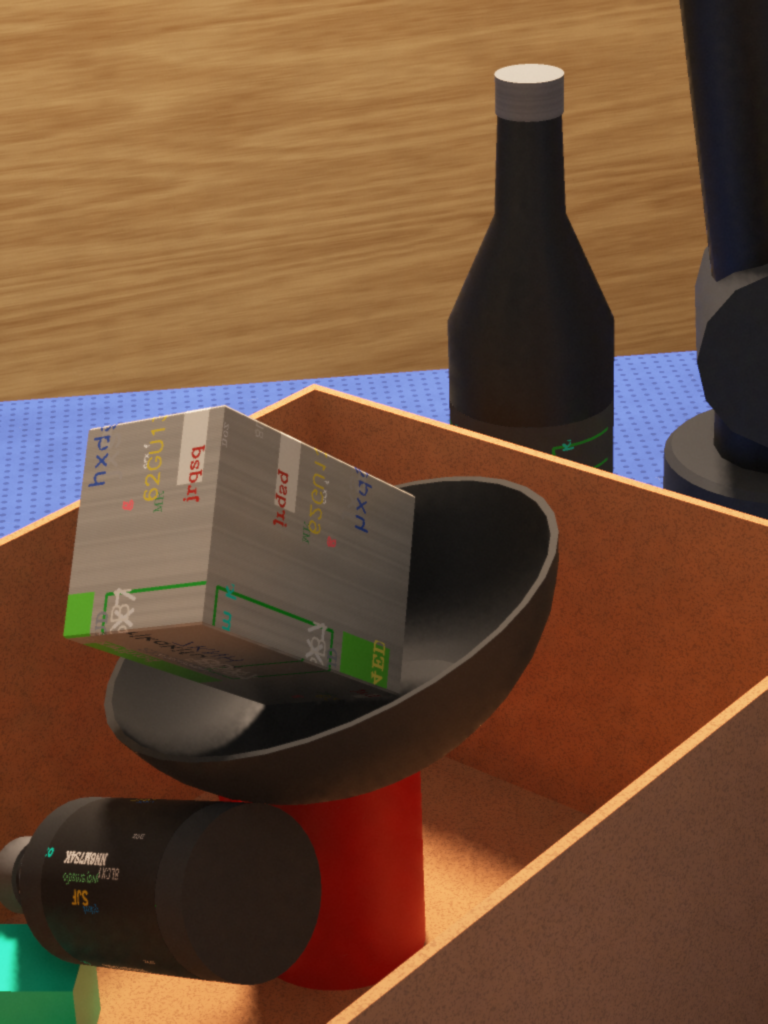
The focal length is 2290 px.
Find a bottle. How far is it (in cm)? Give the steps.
Location: (167, 887)
Opposite edges: (156, 973), (164, 799)
Size in pixels = √((164 - 156)² + (973 - 799)²) = 174 px
Actual size ≈ 6.1 cm
Depth = focal length × actual size / size in pixels = 2290 × 6.1 / 174 = 80.3 cm
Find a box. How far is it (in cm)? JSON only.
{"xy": [240, 559], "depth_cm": 78.0}
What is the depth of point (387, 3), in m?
3.27
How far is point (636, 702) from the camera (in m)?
0.97
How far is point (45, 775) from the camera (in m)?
0.95
